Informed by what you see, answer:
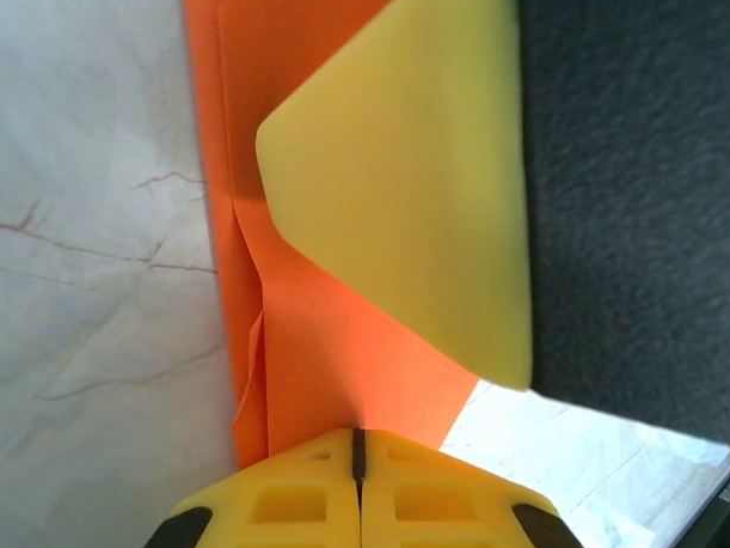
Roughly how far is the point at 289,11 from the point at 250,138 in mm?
19

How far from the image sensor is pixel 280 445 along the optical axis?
8.2 cm

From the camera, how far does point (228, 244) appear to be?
6.9 centimetres

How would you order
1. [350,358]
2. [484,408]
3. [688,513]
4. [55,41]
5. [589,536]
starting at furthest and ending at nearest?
[688,513] > [589,536] > [484,408] > [350,358] > [55,41]

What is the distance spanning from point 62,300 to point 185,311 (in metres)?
0.016

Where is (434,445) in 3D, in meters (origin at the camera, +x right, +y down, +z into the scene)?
(0.017, 0.041, 0.112)

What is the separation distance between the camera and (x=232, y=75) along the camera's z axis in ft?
0.211

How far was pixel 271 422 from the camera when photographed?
8.0 centimetres

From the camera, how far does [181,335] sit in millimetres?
68

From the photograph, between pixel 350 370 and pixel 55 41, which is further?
pixel 350 370

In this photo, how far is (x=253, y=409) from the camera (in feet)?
0.256

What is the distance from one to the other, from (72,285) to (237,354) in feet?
0.085

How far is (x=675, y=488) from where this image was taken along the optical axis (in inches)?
9.90

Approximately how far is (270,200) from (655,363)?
47mm

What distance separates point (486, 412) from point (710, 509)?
11.32 inches

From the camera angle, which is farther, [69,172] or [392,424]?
[392,424]

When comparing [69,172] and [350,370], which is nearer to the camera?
[69,172]

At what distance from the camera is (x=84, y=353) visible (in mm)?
61

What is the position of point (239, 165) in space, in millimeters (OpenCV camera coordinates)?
(-18, -16, 68)

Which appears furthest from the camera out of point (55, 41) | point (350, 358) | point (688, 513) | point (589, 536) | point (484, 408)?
point (688, 513)

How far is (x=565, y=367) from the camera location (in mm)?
38

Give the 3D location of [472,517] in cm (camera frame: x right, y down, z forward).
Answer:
(1.5, 3.3, 6.3)

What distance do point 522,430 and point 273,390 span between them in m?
0.088
